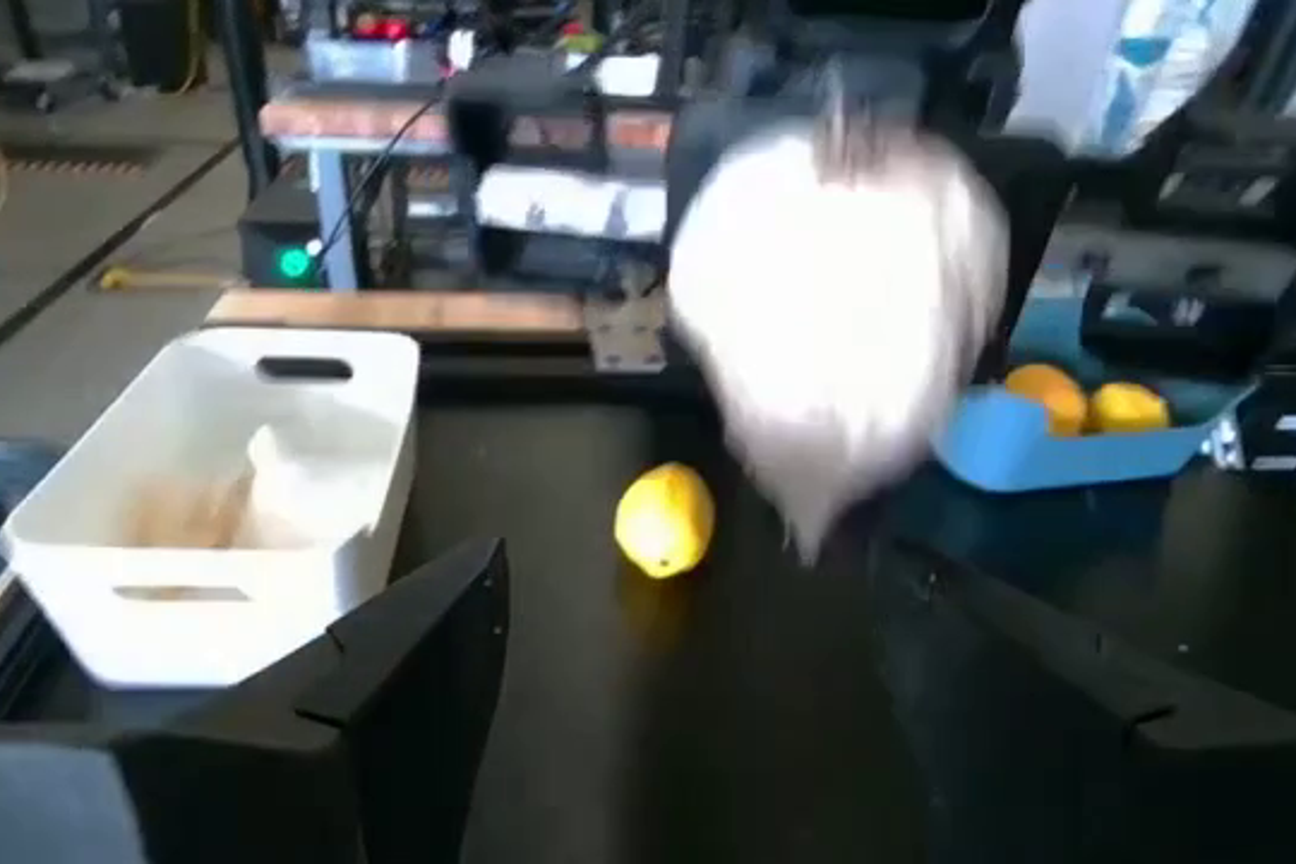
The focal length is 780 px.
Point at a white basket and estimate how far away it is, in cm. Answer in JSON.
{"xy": [171, 615], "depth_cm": 31.8}
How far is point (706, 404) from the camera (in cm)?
58.0
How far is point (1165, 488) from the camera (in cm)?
52.4
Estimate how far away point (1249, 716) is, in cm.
6.0
